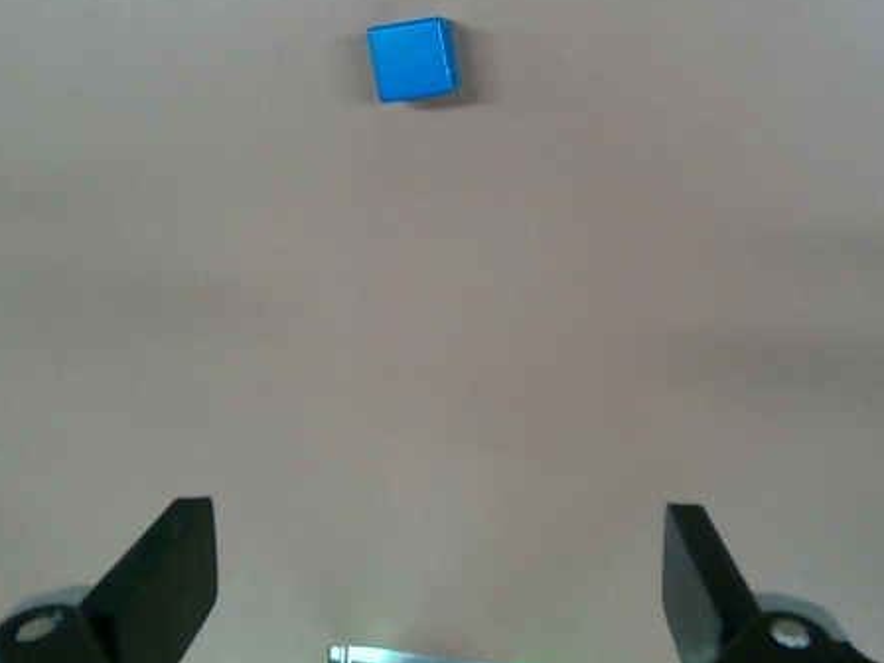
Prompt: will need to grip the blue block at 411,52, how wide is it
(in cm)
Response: approximately 5 centimeters

